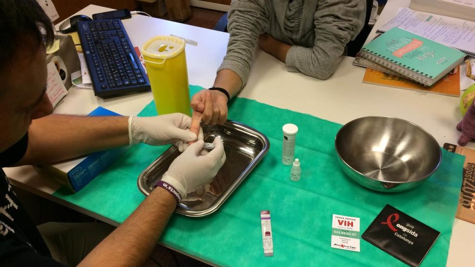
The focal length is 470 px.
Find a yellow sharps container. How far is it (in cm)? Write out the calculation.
Location: (167, 74)
Edges: (159, 36), (175, 112)
Size in pixels = sqrt((175 - 159)**2 + (112 - 36)**2) = 78 px
True size ~ 16.8 cm
Depth = focal length * true size / size in pixels = 470 * 16.8 / 78 = 101.2 cm
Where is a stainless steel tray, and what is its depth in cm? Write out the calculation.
Location: (226, 177)
Edges: (145, 195), (266, 138)
Size in pixels = sqrt((266 - 145)**2 + (195 - 138)**2) = 134 px
True size ~ 29.2 cm
Depth = focal length * true size / size in pixels = 470 * 29.2 / 134 = 102.4 cm
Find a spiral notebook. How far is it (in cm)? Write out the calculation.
Location: (413, 56)
Edges: (364, 45), (458, 64)
Size in pixels = sqrt((458 - 364)**2 + (64 - 45)**2) = 96 px
True size ~ 24.7 cm
Depth = focal length * true size / size in pixels = 470 * 24.7 / 96 = 120.9 cm
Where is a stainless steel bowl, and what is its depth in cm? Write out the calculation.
Location: (387, 153)
Edges: (335, 144), (439, 162)
Size in pixels = sqrt((439 - 335)**2 + (162 - 144)**2) = 106 px
True size ~ 22.7 cm
Depth = focal length * true size / size in pixels = 470 * 22.7 / 106 = 100.7 cm
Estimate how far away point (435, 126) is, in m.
1.071
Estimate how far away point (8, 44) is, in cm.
70.3
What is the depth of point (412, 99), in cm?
114.9
